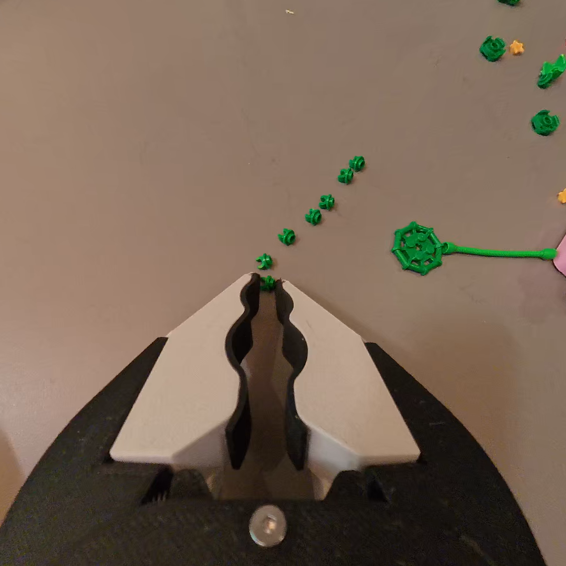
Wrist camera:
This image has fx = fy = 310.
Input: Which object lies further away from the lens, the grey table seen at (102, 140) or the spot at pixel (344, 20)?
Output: the spot at pixel (344, 20)
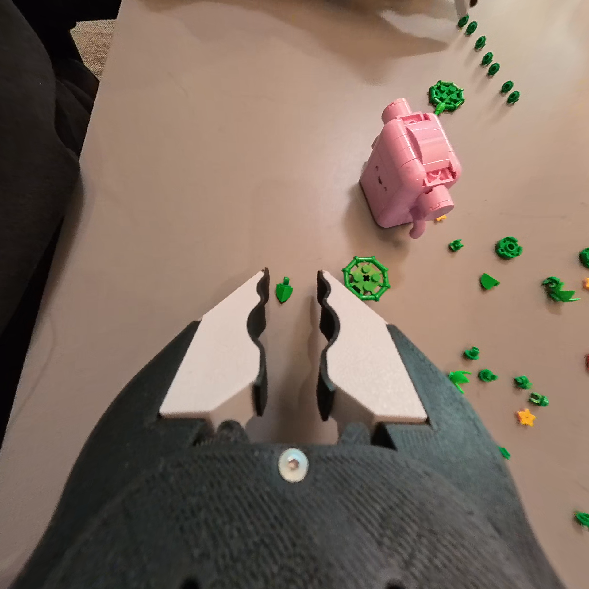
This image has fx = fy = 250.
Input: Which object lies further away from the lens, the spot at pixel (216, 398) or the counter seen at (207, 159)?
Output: the counter seen at (207, 159)
